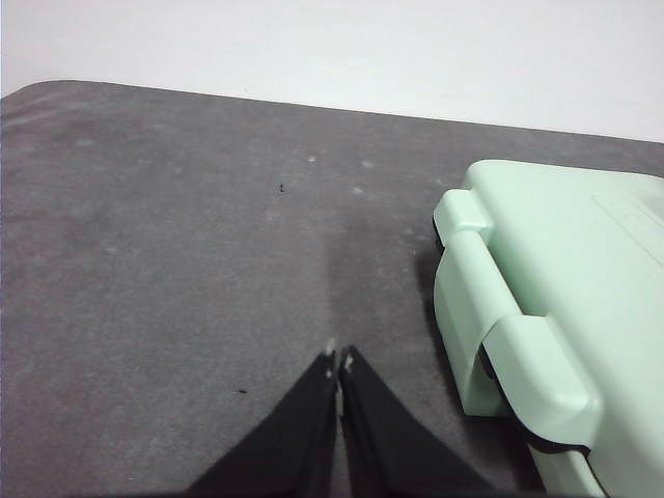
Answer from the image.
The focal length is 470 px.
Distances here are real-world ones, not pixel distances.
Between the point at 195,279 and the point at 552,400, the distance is 9.3 inches.
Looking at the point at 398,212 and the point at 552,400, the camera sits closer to the point at 552,400.
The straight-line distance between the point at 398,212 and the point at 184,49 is 16.0 inches.
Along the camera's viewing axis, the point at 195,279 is 12.8 inches out.
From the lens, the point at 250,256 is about 14.0 inches away.
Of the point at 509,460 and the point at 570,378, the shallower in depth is the point at 570,378.
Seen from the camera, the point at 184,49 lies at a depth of 25.2 inches.
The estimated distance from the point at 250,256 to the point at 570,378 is 9.4 inches.
